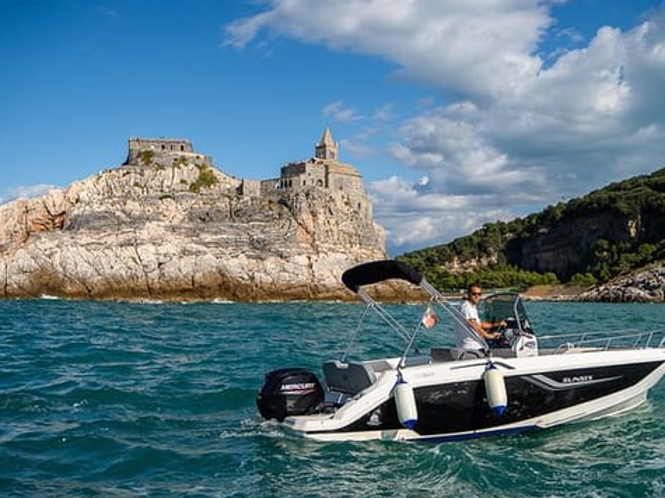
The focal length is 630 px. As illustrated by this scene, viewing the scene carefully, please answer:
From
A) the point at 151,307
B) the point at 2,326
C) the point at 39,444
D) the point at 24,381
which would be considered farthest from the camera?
the point at 151,307

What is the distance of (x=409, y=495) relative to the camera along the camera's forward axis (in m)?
6.95

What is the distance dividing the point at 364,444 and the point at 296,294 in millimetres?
54845

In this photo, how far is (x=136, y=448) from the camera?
28.4 ft

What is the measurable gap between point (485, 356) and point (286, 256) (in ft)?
184

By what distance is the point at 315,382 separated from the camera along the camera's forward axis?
9.61m

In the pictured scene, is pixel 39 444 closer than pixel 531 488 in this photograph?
No

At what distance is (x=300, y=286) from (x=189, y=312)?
80.0ft

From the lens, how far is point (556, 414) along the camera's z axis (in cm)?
951

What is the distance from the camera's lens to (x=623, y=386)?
10157 mm

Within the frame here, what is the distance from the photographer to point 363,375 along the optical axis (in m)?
9.40

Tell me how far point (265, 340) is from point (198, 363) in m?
5.69

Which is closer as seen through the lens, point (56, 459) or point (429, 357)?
point (56, 459)

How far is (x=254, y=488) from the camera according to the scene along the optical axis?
7197 mm

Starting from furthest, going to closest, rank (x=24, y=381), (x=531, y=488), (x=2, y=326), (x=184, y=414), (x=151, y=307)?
(x=151, y=307) > (x=2, y=326) > (x=24, y=381) > (x=184, y=414) > (x=531, y=488)

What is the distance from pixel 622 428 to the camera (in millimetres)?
9724

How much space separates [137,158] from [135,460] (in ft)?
255

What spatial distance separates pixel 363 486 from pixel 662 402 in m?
7.32

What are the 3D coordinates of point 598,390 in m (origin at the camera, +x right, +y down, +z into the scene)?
(4.31, 2.30, 9.87)

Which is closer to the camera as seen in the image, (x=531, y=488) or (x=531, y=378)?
(x=531, y=488)

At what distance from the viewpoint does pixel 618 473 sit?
25.0 feet

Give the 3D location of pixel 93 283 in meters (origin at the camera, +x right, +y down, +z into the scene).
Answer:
(-21.74, 3.17, 58.93)

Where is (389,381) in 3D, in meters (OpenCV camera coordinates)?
(0.81, 1.87, 8.80)
